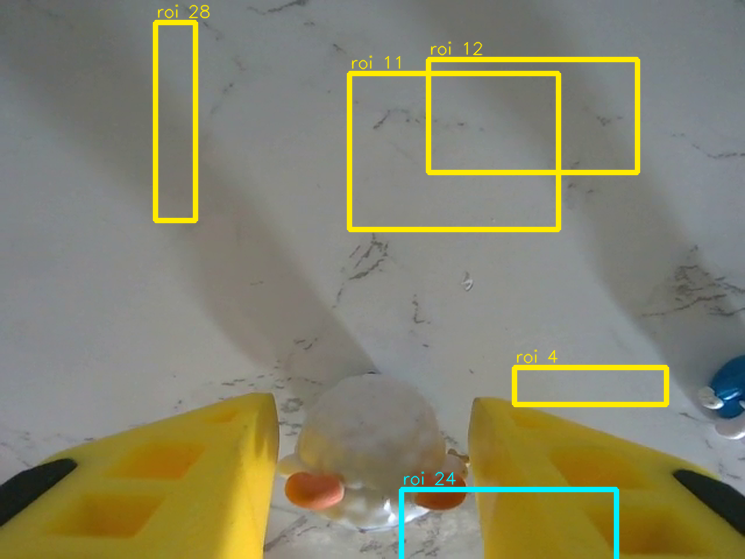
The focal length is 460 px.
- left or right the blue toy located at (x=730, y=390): right
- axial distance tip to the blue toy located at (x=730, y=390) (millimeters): 16
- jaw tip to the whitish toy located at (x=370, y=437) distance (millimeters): 14
